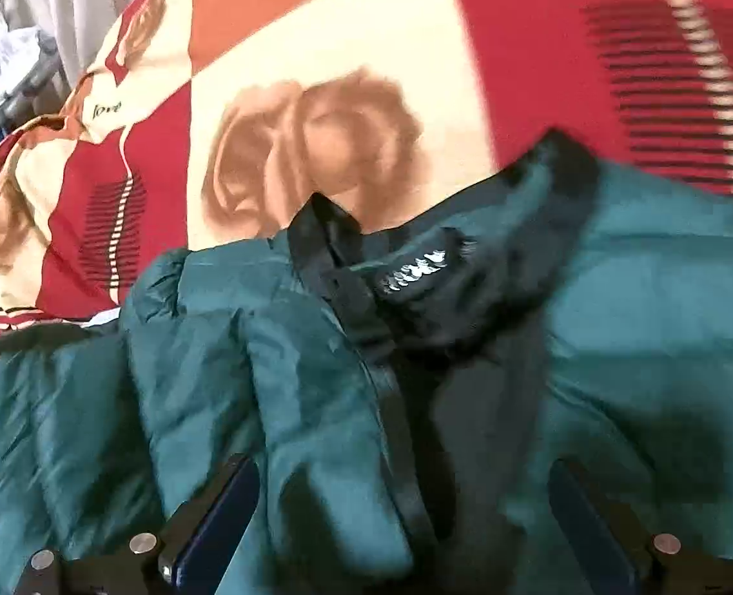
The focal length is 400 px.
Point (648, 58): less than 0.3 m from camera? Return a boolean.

True

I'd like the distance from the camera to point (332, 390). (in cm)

14.2 cm or so.

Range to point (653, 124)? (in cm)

Roughly 15.2 cm from the viewpoint.

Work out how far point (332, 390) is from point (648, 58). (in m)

About 0.234 m, straight-line.

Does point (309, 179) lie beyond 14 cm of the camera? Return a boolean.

True

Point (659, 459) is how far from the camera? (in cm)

10.5 cm, roughly.

